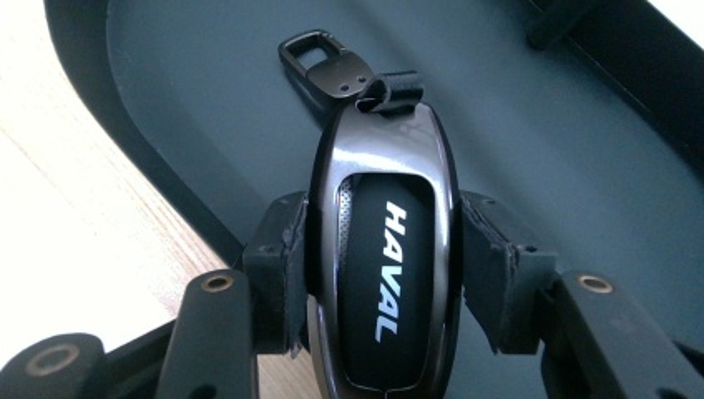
Q1. Locate the black metal clip with one point. Don't guess: give 'none' if it isn't shown.
A1. (324, 65)

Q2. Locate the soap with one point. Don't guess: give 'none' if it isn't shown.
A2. none

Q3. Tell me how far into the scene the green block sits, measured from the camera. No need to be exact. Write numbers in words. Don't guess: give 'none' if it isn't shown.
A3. none

